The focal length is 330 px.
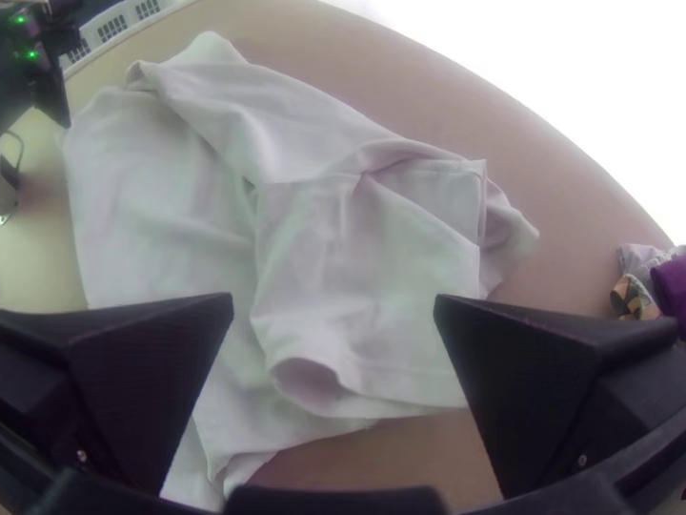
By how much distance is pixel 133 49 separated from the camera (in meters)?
0.45

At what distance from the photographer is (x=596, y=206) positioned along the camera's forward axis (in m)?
0.32

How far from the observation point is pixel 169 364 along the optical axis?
0.229 feet

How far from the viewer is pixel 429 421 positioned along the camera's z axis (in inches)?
9.14

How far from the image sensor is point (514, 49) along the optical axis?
1.595 ft

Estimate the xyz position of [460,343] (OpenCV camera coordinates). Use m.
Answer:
(0.035, 0.027, 0.092)

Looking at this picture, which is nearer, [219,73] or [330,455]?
[330,455]

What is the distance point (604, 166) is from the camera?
34.8 centimetres

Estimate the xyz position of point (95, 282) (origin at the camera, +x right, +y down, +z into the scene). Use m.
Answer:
(-0.250, 0.034, 0.264)

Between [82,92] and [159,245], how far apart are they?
43.2cm

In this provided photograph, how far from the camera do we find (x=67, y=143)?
34.5 cm

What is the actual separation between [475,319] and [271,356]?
5.84 inches

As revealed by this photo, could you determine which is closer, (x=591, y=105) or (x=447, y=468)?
(x=447, y=468)

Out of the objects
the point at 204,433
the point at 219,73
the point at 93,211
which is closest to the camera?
the point at 204,433

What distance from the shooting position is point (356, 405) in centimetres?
20.9

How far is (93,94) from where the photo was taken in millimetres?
394

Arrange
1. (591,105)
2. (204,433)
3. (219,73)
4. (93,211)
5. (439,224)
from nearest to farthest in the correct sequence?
(204,433) → (439,224) → (93,211) → (219,73) → (591,105)

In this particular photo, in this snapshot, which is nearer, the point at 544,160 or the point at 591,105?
the point at 544,160

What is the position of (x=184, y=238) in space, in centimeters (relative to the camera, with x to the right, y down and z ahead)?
(-15.1, -1.5, 28.8)

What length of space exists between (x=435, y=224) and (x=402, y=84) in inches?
9.68

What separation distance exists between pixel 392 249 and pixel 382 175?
6.7cm

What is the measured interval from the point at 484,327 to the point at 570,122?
559 millimetres

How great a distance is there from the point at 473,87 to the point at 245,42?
367 mm
